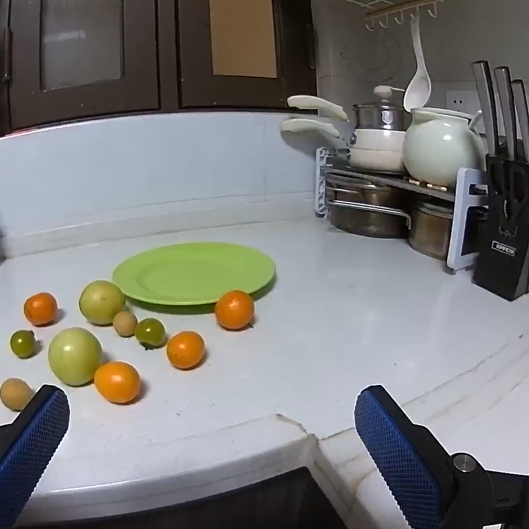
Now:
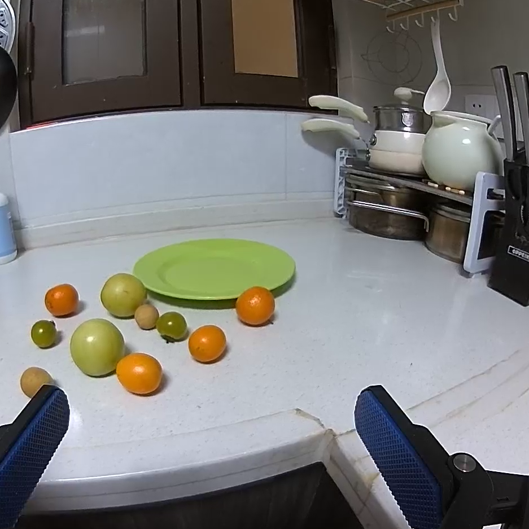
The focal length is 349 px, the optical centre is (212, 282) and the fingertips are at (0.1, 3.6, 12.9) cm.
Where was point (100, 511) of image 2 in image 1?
[85, 522]
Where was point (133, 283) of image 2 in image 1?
[111, 290]
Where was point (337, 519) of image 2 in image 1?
[326, 523]
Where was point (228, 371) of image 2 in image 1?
[208, 377]
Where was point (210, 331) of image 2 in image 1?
[188, 337]
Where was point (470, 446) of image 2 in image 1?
[461, 445]
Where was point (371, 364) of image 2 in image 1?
[354, 366]
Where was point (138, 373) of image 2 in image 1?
[116, 382]
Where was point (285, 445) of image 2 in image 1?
[266, 451]
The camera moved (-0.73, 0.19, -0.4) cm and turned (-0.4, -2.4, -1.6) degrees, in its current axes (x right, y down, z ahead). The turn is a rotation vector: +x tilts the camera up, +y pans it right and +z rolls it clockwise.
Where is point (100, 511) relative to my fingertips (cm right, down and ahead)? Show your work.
In image 1: (85, 522)
Lens distortion: too large to triangulate
Depth ≈ 20.5 cm
Right of the camera ≈ -8.2 cm
Down from the camera ≈ 16.7 cm
From the fingertips = (right, down, depth) − fingertips = (-8.2, 16.7, 20.5) − (0.1, 3.6, 12.9) = (-8.3, 13.1, 7.6) cm
Between the fingers? no
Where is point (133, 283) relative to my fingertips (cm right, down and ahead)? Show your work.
In image 1: (111, 290)
Lens distortion: small
Corrected for the turn = (111, 290) rotated by (0.4, 2.4, 1.6) degrees = (127, 285)
Shift in x = 127 − 133 = -6 px, too small to triangulate
Depth ≈ 37.2 cm
Right of the camera ≈ -8.6 cm
Down from the camera ≈ 0.1 cm
From the fingertips = (right, down, depth) − fingertips = (-8.6, 0.1, 37.2) − (0.1, 3.6, 12.9) = (-8.7, -3.5, 24.3) cm
Between the fingers? no
